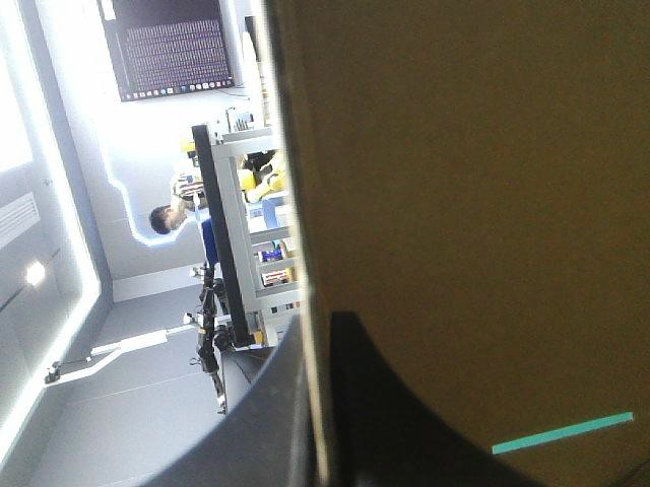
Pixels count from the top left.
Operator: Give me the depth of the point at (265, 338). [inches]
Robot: 72.9in
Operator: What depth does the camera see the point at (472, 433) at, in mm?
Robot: 174mm
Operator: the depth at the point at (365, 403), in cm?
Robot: 7.9cm
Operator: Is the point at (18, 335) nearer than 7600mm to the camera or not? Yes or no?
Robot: Yes
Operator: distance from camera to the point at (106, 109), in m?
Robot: 4.698m
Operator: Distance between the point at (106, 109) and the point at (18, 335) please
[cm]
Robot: 215.0cm
